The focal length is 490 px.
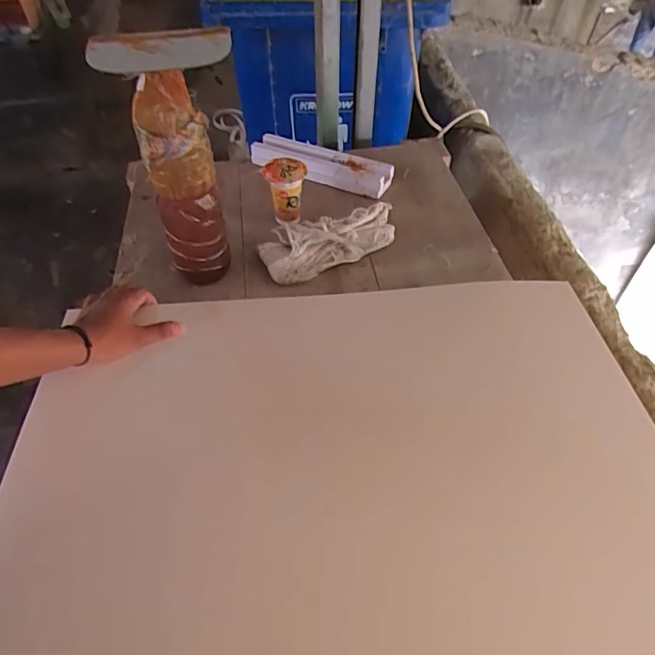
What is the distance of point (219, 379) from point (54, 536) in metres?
0.241

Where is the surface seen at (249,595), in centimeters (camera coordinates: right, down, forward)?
(-8.7, 30.1, 54.9)

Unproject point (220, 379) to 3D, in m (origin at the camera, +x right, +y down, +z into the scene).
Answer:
(-0.131, 0.063, 0.597)

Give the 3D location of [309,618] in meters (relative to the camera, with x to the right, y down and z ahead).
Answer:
(-0.020, 0.322, 0.540)

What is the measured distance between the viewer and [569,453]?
0.630 m

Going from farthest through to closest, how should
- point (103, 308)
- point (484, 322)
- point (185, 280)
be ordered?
point (185, 280) > point (484, 322) > point (103, 308)

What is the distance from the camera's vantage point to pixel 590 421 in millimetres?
636

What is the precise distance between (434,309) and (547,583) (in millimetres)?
349

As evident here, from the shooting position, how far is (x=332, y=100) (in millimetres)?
1023

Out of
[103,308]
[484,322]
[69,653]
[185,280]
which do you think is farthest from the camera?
[185,280]

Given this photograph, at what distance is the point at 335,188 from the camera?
0.918 metres

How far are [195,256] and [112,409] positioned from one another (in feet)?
0.786

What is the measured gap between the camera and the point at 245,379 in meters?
0.599

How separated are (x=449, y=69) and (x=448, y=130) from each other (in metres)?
0.535

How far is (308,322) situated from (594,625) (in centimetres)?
45.7

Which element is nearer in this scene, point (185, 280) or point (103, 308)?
point (103, 308)

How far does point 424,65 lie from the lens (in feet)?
5.821

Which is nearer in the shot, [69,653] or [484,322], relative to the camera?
[69,653]

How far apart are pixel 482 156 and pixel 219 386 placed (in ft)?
3.762

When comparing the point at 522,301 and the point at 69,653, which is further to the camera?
the point at 522,301

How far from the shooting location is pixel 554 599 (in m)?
0.534

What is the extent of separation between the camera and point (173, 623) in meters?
0.531

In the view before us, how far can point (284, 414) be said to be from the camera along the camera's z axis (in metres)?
0.586
